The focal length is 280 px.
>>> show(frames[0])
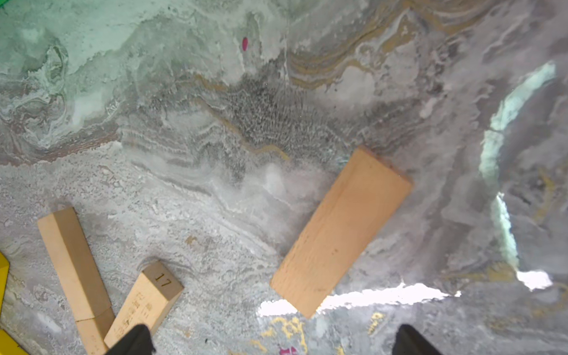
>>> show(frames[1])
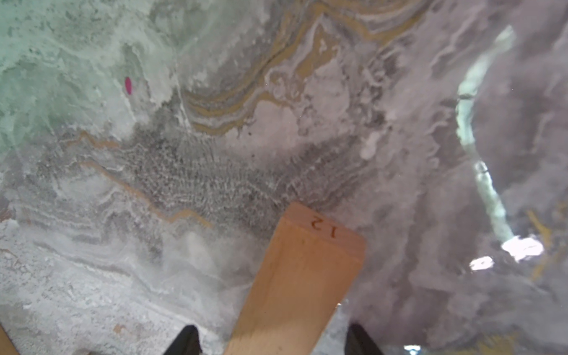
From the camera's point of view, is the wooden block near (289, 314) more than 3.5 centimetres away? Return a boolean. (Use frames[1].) True
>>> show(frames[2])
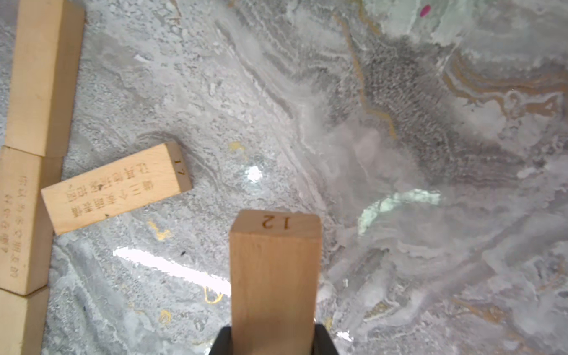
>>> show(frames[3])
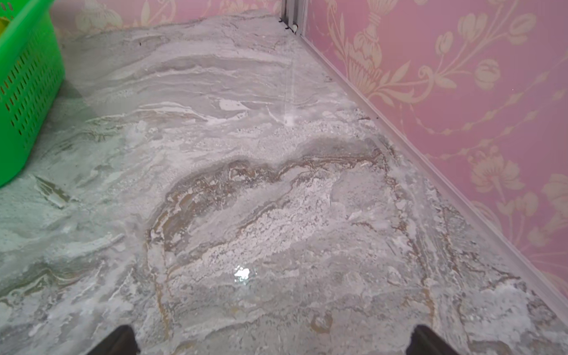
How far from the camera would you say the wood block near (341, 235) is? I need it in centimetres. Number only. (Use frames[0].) 11.9
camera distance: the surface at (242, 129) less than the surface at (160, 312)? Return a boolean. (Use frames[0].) True
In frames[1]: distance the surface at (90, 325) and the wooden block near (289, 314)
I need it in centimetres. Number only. 11.7
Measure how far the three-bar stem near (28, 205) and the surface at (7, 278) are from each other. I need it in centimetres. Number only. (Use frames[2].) 4.2
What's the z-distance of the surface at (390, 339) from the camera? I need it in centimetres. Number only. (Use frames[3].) 17.9
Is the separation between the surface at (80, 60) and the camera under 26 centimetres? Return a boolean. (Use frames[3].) False
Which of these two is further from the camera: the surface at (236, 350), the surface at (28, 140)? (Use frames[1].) surface at (28, 140)
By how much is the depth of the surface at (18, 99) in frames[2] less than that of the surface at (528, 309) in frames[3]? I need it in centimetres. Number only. 5.8
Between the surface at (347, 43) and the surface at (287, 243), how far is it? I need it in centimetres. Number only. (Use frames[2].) 10.3
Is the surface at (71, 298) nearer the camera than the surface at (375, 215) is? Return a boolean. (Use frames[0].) False
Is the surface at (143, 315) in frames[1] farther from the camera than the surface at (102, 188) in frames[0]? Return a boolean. False
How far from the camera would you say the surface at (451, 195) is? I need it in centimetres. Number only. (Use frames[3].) 25.7
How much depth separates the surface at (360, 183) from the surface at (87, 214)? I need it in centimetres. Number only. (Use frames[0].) 8.3
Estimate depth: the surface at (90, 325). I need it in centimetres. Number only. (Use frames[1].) 13.7
